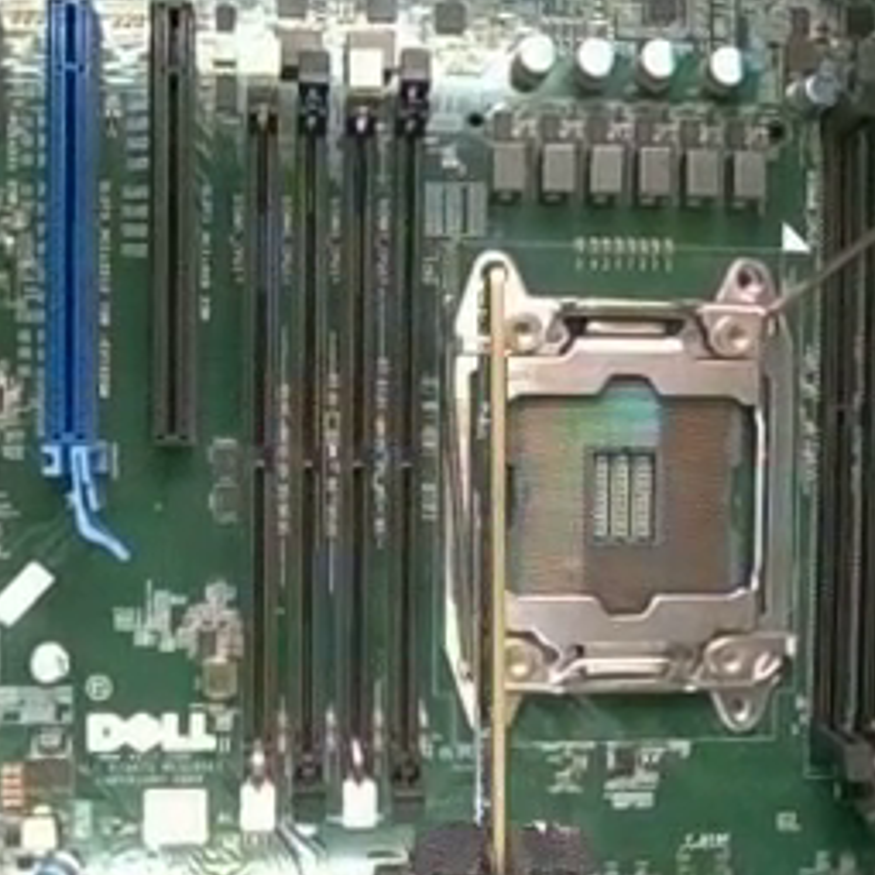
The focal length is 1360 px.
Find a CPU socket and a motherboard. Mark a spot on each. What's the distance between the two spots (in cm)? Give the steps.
CPU socket: at (646, 413), depth ≈ 29.1 cm
Motherboard: at (265, 200), depth ≈ 28.2 cm
Offset in the image plane ≈ 9.2 cm
Depth offset = 29.1 - 28.2 = 0.9 cm
Distance = √(offset in the image plane² + depth offset²) = √(9.2² + 0.9²) = 9.2 cm
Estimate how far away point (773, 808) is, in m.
0.30
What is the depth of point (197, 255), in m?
0.28
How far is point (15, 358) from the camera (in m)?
0.28
